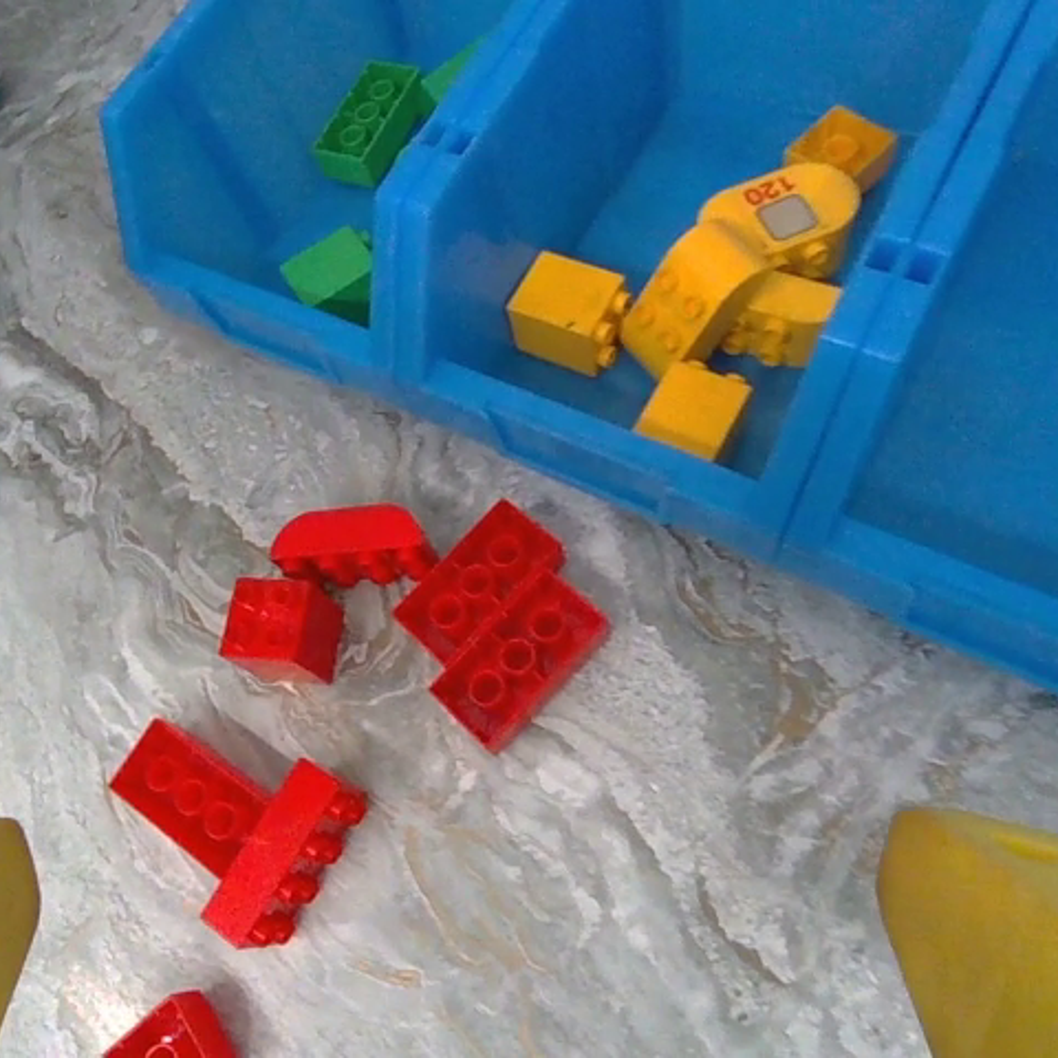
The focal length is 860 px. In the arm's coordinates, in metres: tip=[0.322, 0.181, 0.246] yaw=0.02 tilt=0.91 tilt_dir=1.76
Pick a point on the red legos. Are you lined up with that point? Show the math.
Red legos: at (501, 605)
Going straight down, the gripper lands at: (604, 916)
Gap right in the image ≈ -0.027 m
Gap up in the image ≈ 0.106 m
Image right, in the arm's axes = (cos(yaw), sin(yaw)) = (cos(0.02), sin(0.02)) = (1.000, 0.020)
Image up, in the arm's axes = (-sin(yaw), cos(yaw)) = (-0.020, 1.000)
Move = gap right × image right + gap up × image up = -0.027 × (1.000, 0.020) + 0.106 × (-0.020, 1.000) = (-0.029, 0.105) m
New position = tip + move = (0.322, 0.181) + (-0.029, 0.105) = (0.293, 0.286) m
Distance to move = √((-0.029)² + 0.105²) = 0.109 m
Lined up (within 0.02 m)? 0.109 ≥ 0.02, so no
